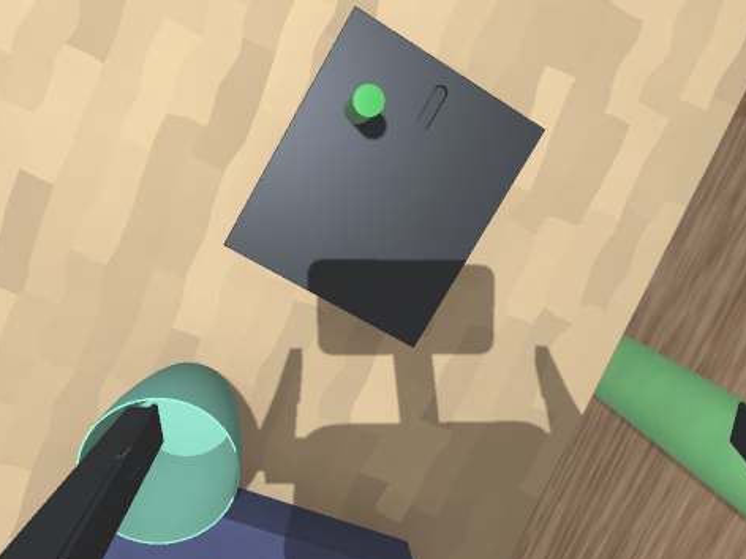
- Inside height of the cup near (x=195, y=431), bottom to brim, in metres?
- Roughly 0.081 m.
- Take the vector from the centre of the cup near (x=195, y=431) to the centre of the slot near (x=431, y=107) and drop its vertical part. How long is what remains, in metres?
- Roughly 0.235 m.
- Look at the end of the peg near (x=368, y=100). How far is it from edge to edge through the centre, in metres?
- Roughly 0.014 m.
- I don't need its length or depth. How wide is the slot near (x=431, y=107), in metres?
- Roughly 0.008 m.
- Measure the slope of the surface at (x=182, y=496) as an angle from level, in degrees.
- Roughly 83 degrees.
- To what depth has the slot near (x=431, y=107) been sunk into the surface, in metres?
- Roughly 0.006 m.
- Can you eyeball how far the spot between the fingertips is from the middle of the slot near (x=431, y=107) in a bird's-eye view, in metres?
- Roughly 0.086 m.
